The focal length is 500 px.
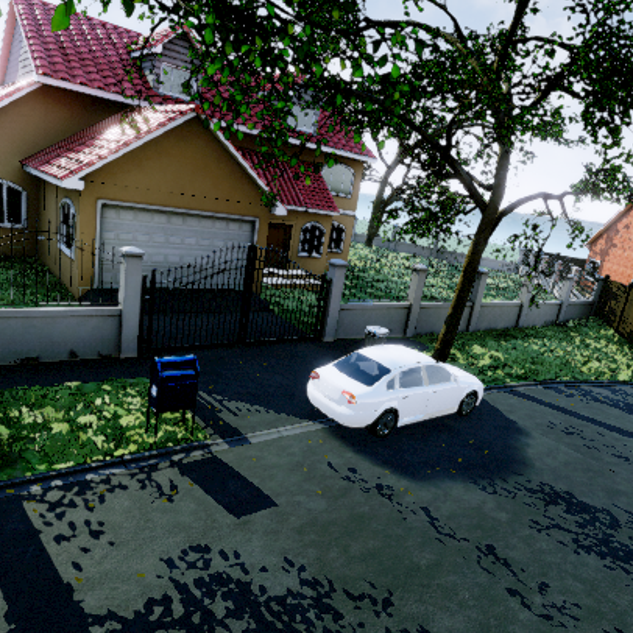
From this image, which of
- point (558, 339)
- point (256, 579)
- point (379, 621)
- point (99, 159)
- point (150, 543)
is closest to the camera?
point (379, 621)

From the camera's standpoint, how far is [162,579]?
5.77 m

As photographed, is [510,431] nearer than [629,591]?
No

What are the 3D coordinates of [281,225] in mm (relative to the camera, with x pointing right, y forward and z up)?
(-1492, 22949, 4084)

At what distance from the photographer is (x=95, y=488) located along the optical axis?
7.24m

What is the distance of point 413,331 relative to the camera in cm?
1766

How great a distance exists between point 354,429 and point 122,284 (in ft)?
19.7

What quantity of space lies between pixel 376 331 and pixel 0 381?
332 inches

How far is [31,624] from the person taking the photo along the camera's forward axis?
505 cm

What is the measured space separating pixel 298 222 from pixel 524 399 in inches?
541

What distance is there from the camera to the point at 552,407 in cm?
1293

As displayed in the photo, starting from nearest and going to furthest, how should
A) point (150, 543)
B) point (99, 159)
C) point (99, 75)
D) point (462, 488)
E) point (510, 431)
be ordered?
point (150, 543), point (462, 488), point (510, 431), point (99, 159), point (99, 75)

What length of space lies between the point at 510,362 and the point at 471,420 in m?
5.43

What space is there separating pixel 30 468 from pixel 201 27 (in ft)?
20.9

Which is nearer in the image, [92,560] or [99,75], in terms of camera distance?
[92,560]

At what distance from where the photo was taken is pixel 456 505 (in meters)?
7.90

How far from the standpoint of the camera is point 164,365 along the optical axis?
8.32m

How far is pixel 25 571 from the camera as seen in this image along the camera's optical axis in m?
5.68

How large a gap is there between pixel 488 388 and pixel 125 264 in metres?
9.85

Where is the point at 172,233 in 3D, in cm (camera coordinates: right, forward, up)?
(-447, 1622, 259)

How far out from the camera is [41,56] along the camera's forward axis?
1816cm

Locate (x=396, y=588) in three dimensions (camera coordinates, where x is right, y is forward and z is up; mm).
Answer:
(1011, 6021, -3377)

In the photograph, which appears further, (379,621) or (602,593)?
(602,593)
